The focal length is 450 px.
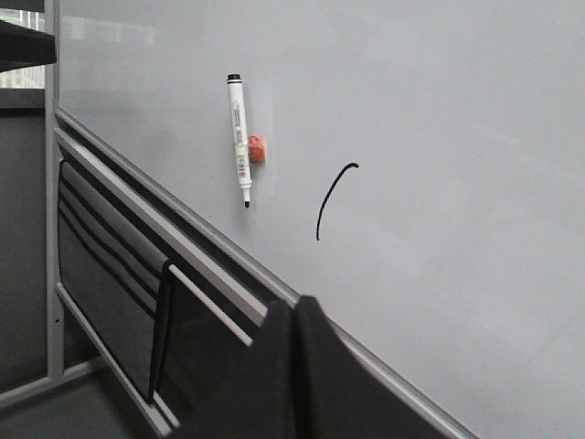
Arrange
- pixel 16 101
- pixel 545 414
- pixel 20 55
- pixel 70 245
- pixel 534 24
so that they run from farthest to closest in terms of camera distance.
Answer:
pixel 70 245 > pixel 16 101 > pixel 20 55 > pixel 545 414 > pixel 534 24

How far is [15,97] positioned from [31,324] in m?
0.553

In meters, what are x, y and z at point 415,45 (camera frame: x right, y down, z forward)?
(0.088, -0.121, 0.331)

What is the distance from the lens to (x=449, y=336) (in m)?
0.347

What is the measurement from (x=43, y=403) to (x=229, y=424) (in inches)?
53.84

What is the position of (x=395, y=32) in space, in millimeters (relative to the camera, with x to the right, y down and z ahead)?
(75, -134, 341)

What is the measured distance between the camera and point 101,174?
0.740 metres

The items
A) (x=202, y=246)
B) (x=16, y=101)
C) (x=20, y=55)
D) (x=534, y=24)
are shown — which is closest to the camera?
(x=534, y=24)

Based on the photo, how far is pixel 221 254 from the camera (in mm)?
553

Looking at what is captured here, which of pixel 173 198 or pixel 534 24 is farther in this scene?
pixel 173 198

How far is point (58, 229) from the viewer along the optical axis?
0.935m

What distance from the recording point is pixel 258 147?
45.2 cm

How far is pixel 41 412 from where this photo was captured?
3.768 ft

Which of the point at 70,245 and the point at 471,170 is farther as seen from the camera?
the point at 70,245

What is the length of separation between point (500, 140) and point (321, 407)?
277mm

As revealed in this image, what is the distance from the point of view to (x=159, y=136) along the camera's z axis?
0.601m

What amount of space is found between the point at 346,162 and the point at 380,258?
0.287 feet

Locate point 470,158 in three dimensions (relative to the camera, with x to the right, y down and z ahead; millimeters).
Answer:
(122, -36, 315)

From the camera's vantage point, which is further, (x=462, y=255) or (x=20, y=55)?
(x=20, y=55)

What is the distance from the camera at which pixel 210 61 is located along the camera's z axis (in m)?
0.500

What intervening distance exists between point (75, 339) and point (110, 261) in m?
0.532

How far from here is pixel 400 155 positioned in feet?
1.155

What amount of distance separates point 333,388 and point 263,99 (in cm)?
40.5
